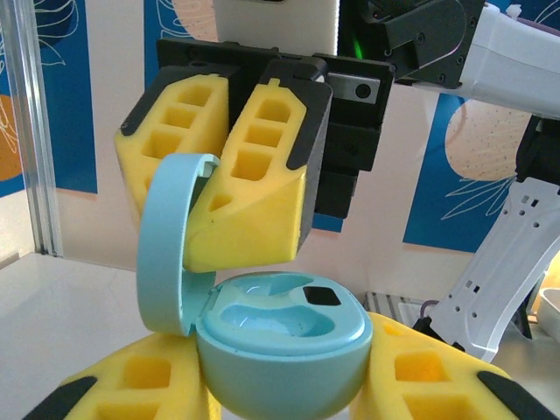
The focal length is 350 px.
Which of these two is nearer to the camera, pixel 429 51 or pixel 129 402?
pixel 129 402

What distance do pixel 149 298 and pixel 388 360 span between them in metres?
0.05

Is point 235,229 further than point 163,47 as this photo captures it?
No

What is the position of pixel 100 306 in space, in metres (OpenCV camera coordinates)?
(-0.313, 0.168, 0.592)

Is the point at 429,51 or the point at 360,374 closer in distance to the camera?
the point at 360,374

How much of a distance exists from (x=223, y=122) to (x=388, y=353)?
88 mm

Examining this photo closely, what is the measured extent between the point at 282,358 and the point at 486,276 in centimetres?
37.1

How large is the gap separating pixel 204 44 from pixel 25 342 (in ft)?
1.85

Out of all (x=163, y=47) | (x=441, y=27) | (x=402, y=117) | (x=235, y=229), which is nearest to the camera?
(x=235, y=229)

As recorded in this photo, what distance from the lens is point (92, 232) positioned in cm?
77.6

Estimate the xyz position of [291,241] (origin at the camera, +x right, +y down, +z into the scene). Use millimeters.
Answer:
(3, 9, 98)

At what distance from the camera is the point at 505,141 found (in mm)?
606

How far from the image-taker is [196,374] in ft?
0.21

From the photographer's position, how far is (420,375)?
0.07 metres

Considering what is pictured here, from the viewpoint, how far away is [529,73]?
25.3 cm

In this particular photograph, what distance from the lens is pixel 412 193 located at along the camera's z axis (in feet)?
2.15

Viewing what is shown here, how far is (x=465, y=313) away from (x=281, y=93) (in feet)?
1.15

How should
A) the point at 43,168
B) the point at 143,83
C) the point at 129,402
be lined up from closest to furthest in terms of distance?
1. the point at 129,402
2. the point at 143,83
3. the point at 43,168

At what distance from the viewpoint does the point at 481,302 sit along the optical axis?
0.36 m

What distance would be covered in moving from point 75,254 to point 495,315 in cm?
83.5

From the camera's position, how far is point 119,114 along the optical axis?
0.68 meters

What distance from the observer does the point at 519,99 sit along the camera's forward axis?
26.1 centimetres

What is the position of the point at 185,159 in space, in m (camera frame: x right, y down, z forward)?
(-0.022, -0.011, 0.078)
